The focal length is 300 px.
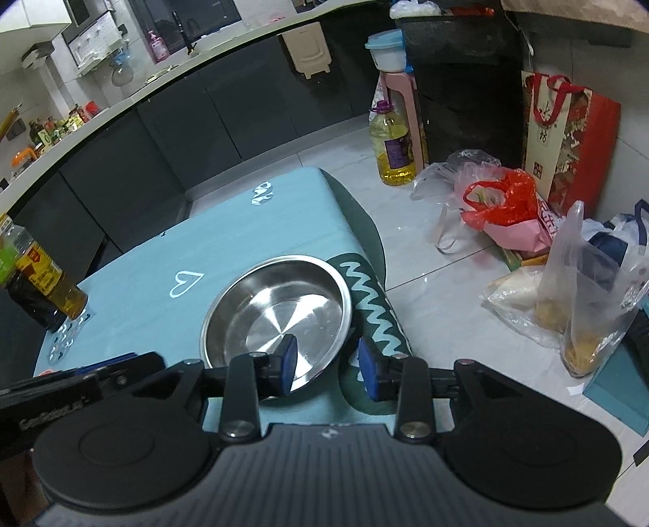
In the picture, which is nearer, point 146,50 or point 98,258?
point 98,258

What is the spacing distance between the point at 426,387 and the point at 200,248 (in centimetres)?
34.8

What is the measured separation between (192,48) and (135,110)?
2.129 feet

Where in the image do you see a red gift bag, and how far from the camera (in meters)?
(568, 137), 0.516 meters

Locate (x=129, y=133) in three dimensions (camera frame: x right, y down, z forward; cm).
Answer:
(-94.8, -65.1, 110.6)

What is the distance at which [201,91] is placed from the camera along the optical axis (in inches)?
49.74

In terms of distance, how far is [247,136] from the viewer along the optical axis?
4.965 feet

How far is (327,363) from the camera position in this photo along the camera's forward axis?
18.6 centimetres

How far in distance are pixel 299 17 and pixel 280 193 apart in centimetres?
131.4

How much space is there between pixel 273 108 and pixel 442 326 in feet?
4.463

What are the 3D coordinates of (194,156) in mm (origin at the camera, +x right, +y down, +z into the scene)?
(-749, -642, 1507)

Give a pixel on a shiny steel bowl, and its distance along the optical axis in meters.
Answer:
(276,307), 0.256 meters

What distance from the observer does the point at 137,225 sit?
1047mm

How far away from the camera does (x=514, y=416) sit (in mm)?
53

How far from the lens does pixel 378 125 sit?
3.548 feet

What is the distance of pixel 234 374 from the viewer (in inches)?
3.30

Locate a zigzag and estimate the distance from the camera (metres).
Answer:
[373, 316], 0.222 metres

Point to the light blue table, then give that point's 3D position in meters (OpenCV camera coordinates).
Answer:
[162, 264], at (-0.227, -0.008, 0.370)

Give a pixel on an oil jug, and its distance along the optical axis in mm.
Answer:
(393, 142), 1062 mm

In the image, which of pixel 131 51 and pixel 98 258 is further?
pixel 131 51

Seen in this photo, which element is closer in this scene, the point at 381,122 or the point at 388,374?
the point at 388,374

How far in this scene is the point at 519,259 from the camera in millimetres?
695
